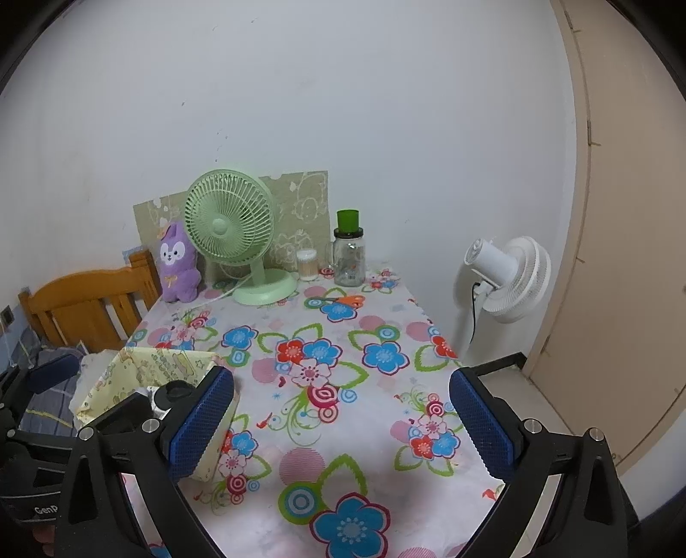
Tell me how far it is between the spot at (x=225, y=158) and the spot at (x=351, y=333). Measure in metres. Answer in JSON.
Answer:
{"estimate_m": 0.552}
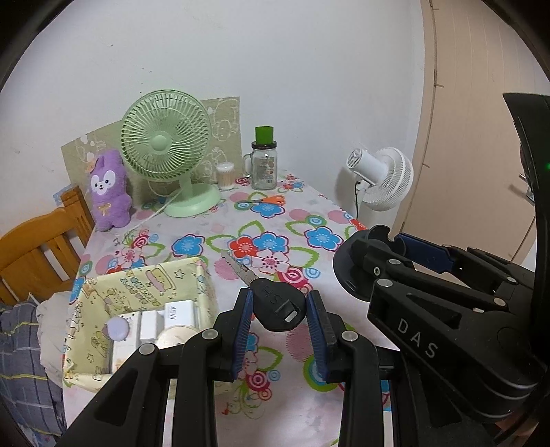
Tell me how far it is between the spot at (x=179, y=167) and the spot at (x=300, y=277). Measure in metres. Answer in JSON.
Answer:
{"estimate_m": 0.340}
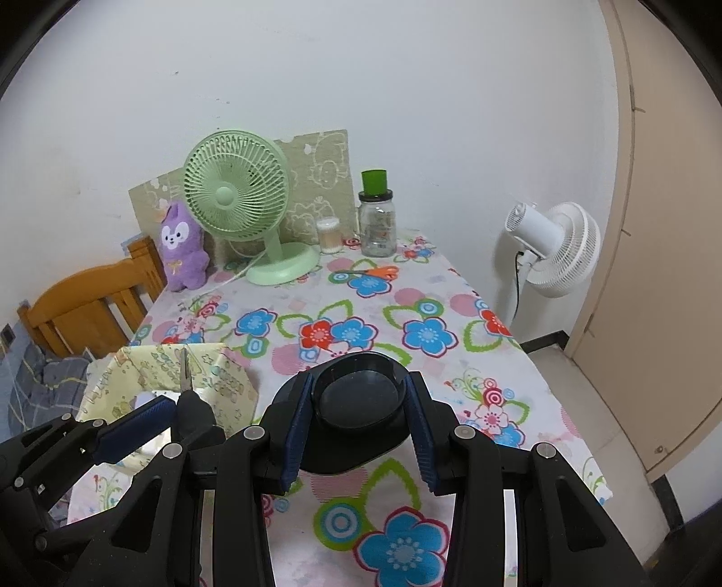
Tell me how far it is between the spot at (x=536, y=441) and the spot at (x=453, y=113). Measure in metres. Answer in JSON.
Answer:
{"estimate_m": 0.717}
